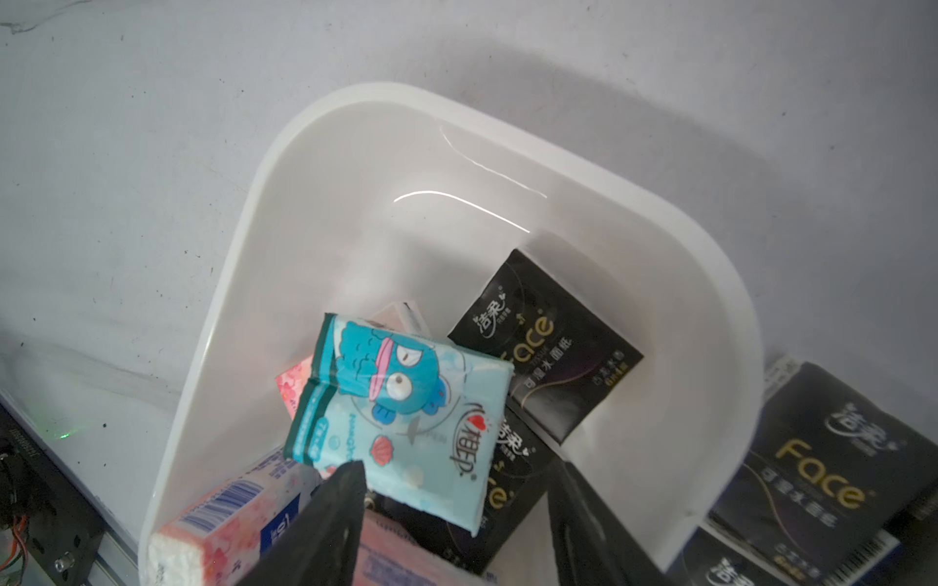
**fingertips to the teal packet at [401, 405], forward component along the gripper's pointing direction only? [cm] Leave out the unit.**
1.7

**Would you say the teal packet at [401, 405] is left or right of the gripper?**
left

